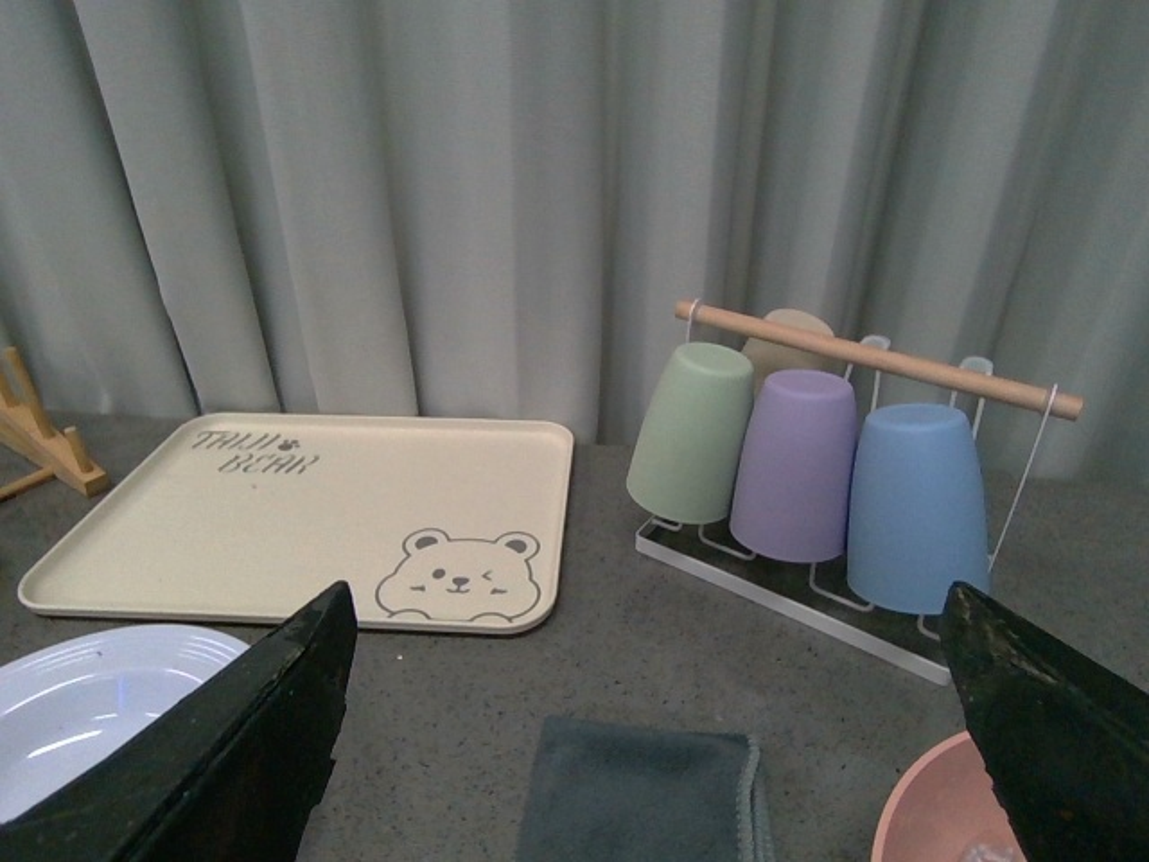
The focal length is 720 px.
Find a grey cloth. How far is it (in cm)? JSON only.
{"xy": [638, 791], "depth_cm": 36.7}
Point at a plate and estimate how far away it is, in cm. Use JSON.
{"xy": [88, 692], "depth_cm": 40.7}
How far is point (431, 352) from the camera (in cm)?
67.7
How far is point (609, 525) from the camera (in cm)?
57.3
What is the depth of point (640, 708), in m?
0.422
